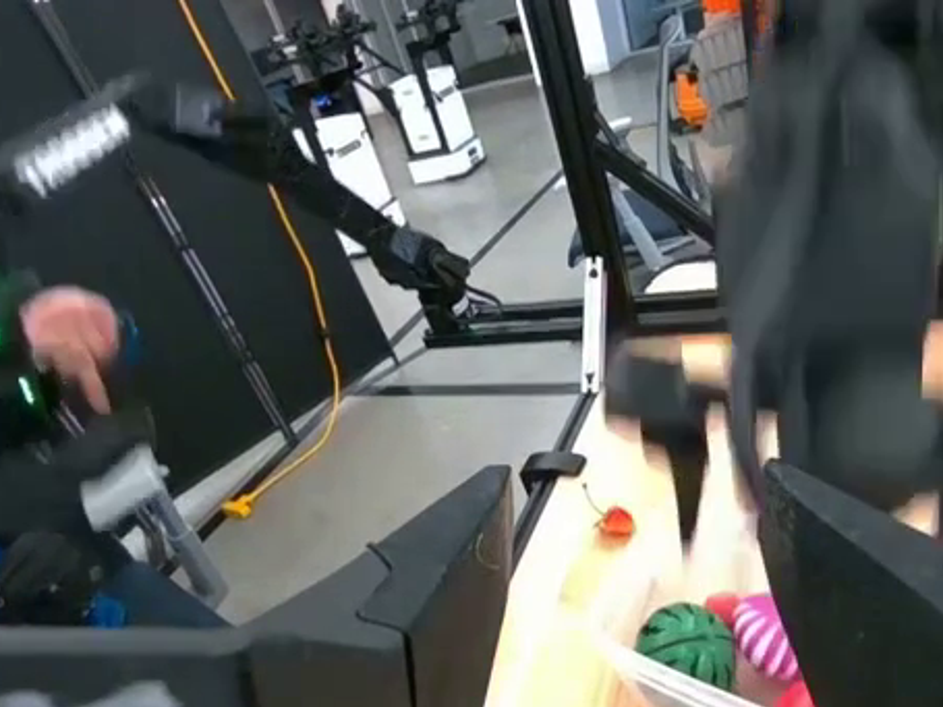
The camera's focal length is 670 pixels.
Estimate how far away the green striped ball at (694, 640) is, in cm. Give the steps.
Actual span: about 5.2 cm
Opposite edges: (646, 620), (734, 657)
Apparent span = sqrt((734 - 646)^2 + (657 - 620)^2) = 95 px
Depth = focal length * actual span / apparent span = 670 * 5.2 / 95 = 36.7 cm
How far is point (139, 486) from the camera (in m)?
0.87
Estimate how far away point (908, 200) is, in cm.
17.5
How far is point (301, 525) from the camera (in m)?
1.99
